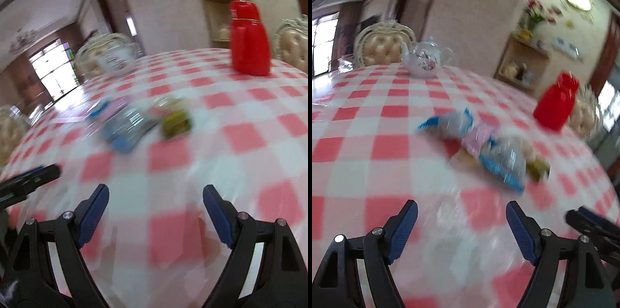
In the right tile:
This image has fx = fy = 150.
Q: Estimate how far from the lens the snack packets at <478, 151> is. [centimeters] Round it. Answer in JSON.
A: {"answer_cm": 20}
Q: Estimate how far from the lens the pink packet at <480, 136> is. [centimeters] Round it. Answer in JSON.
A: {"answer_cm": 21}
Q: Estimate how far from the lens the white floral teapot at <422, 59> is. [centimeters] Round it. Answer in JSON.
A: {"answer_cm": 44}
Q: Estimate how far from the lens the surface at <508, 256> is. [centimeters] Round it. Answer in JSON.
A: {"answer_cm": 13}
